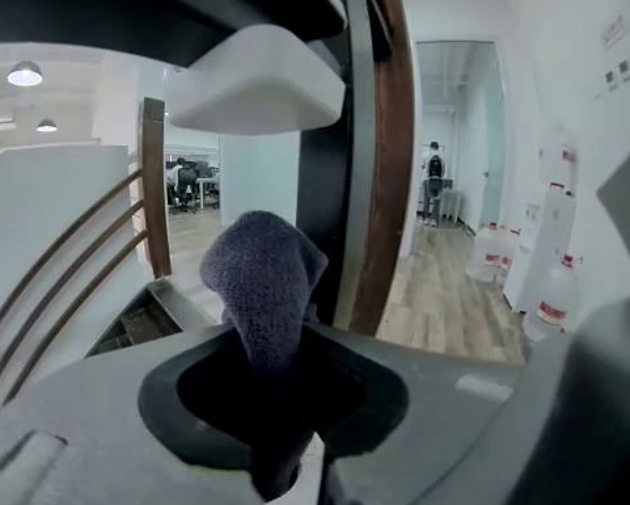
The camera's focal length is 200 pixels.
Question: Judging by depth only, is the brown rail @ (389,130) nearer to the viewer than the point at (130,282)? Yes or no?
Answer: yes

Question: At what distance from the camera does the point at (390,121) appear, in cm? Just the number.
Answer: 27.9

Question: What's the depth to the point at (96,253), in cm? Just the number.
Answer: 81.3

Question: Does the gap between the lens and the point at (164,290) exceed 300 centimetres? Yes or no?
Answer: no

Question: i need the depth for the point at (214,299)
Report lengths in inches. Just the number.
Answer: 45.6

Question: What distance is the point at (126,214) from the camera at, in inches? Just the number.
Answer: 37.4

